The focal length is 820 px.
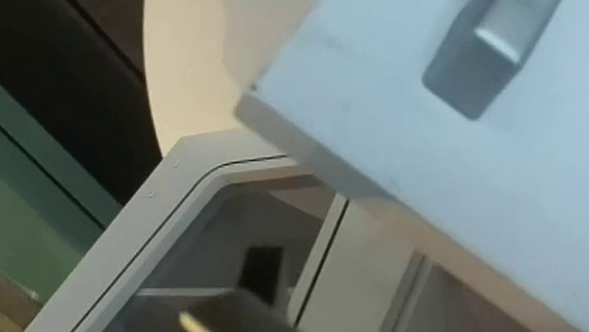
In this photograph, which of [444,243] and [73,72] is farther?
[73,72]

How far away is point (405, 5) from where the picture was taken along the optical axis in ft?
0.582

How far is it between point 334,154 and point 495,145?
38 mm

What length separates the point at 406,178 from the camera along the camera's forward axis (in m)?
0.162

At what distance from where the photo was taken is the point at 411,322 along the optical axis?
380 mm

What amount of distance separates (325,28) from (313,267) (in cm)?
26.8

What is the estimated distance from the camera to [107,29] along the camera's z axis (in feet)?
6.053

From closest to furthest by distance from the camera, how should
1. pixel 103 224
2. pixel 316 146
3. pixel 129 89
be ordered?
pixel 316 146 → pixel 103 224 → pixel 129 89

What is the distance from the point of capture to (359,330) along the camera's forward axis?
14.60 inches

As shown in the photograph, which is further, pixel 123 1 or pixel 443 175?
pixel 123 1

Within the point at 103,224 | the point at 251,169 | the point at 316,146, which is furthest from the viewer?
the point at 103,224

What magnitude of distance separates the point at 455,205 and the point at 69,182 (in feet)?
5.309

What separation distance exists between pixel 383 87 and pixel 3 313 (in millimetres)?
1908

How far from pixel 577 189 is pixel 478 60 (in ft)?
0.129

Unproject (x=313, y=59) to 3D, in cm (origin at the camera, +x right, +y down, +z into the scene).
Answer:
(0.4, -2.1, 16.5)

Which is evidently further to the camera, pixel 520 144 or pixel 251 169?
pixel 251 169

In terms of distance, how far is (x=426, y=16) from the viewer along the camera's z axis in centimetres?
17.8

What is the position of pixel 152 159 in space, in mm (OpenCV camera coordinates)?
(-349, -17, 2073)

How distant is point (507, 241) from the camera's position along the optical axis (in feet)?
0.539

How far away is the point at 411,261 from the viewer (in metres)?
0.394

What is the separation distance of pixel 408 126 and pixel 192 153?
44.7 centimetres

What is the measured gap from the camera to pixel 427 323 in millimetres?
391

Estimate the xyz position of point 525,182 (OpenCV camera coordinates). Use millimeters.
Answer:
(49, 4, 172)
